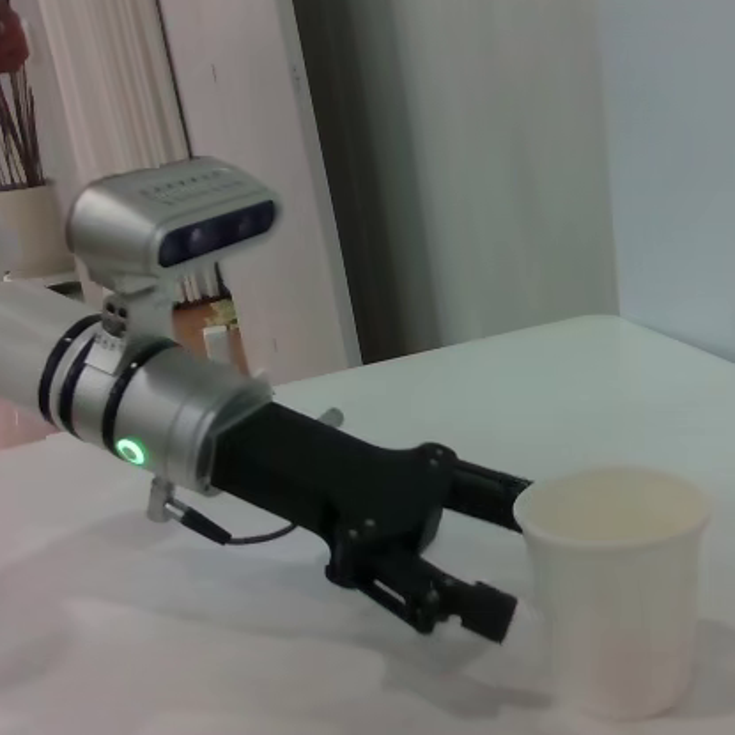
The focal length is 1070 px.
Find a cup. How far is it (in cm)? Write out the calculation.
Position in the image: (627, 624)
Endpoints: (602, 467), (656, 713)
Span in pixels = sqrt((656 - 602)^2 + (713 - 467)^2) = 252 px
Real span: about 10.1 cm
Distance from the camera = focal length * real span / span in pixels = 1070 * 10.1 / 252 = 42.9 cm
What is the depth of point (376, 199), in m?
2.314
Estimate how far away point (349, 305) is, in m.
2.167
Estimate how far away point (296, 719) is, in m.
0.449
